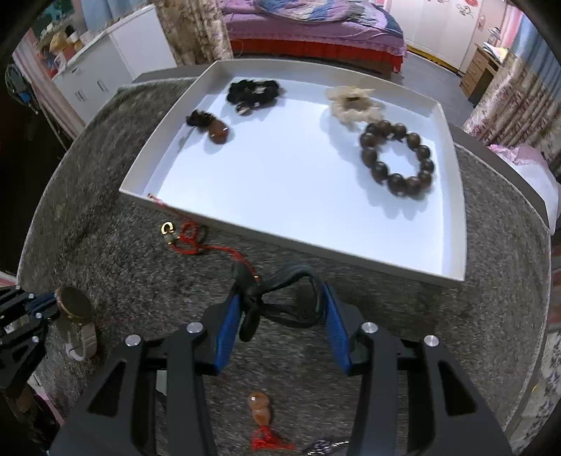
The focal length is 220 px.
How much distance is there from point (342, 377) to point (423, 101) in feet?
1.09

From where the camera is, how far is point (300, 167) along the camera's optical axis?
0.20 meters

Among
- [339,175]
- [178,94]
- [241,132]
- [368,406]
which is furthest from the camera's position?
[178,94]

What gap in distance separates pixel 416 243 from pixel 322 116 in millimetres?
174

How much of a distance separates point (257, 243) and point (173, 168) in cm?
13.3

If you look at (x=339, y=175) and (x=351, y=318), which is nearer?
(x=351, y=318)

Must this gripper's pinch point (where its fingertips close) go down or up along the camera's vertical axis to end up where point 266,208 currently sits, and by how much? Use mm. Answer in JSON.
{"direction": "up", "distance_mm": 56}

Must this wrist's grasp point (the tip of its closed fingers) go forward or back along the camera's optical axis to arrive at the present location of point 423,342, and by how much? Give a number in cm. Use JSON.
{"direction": "back", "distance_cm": 6.9}

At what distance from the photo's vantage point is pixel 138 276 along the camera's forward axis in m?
0.17

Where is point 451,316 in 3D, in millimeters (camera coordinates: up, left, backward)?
(-82, -163, -146)

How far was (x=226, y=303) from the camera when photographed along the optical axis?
9.3 centimetres

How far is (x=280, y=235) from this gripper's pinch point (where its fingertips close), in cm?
3.8

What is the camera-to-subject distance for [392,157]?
8.05 inches

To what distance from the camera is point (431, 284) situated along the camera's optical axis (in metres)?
0.16

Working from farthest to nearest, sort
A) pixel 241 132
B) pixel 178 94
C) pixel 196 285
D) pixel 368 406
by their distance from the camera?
pixel 178 94
pixel 241 132
pixel 196 285
pixel 368 406

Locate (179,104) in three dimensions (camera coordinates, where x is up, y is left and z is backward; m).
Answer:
(0.157, 0.126, -0.213)

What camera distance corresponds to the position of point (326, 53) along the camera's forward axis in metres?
1.42

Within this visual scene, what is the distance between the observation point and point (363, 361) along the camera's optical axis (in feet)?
0.20

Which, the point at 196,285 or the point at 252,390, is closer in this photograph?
the point at 252,390

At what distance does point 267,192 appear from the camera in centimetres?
19.6

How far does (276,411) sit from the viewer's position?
131 mm

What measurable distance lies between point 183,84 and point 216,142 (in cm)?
18.6

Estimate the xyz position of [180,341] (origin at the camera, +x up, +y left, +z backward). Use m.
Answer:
(-0.039, 0.036, -0.064)

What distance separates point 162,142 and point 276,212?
0.16 metres

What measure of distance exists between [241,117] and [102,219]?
213 millimetres

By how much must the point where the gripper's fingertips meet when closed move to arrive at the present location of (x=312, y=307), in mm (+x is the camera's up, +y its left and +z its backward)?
(-25, -24, -34)

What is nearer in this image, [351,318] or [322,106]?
[351,318]
